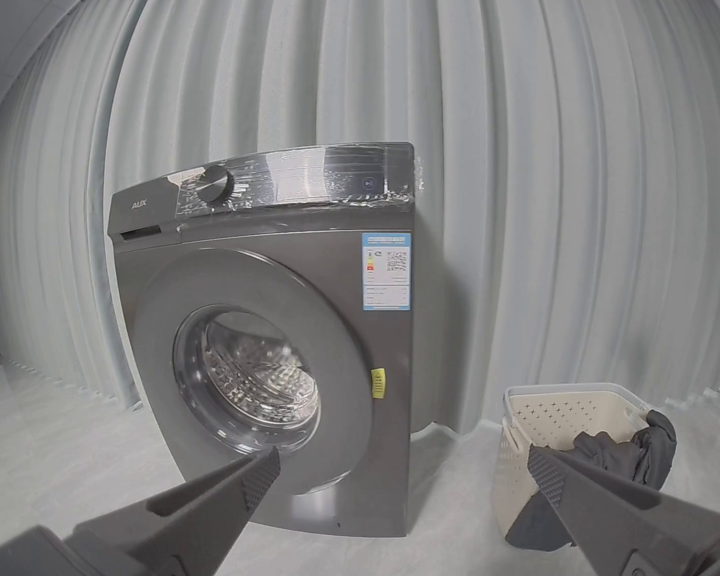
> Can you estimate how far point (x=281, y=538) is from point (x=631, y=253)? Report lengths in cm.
Approximately 142.0 cm.
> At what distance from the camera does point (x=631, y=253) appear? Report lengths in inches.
25.6 in from the camera.
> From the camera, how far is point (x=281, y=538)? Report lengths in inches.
It's 19.8 in away.
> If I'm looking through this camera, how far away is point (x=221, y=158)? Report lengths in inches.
Estimated at 33.3 in.
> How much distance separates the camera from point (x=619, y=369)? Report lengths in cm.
Around 76.2 cm.
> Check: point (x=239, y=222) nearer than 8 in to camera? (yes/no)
No
